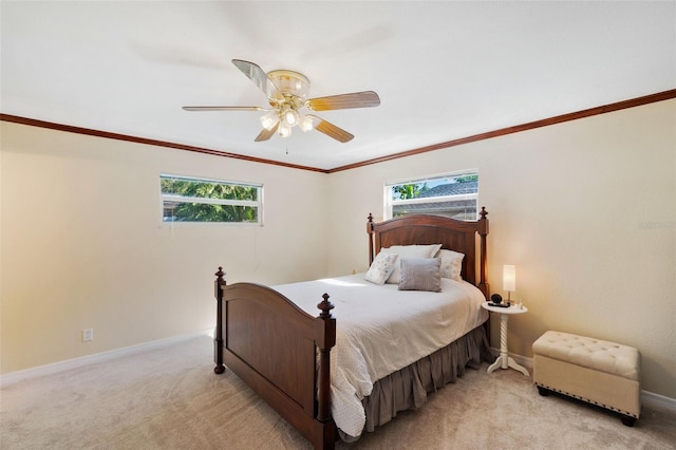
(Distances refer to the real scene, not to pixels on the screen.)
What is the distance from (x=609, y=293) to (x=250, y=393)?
3.13 meters

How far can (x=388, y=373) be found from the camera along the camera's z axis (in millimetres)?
1980

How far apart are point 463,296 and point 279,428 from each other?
1895mm

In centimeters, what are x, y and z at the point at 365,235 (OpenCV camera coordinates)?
(43, 15, 459)

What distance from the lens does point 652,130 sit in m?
2.37

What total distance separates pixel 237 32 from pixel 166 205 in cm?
263

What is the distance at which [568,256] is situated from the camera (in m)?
2.75

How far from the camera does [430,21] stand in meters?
1.53

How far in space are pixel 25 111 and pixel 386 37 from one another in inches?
124

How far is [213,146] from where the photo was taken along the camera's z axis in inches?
148

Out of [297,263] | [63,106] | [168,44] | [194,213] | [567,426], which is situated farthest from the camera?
[297,263]

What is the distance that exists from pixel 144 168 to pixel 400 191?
3202 mm

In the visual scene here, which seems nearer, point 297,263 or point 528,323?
point 528,323

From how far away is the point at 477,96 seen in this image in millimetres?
2385

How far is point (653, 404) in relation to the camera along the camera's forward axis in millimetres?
2332

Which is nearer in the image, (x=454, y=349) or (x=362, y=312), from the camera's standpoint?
(x=362, y=312)

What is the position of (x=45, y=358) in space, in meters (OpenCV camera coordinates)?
(-2.76, 1.26, 2.84)

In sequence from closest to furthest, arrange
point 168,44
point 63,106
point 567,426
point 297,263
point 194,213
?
point 168,44 < point 567,426 < point 63,106 < point 194,213 < point 297,263

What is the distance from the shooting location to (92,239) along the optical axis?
3.08m

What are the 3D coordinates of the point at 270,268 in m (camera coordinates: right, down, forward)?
(-1.00, 0.65, 4.46)

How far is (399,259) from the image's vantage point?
11.0 feet

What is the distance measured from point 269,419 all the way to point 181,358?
5.02ft

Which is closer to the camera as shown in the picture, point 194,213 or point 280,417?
point 280,417
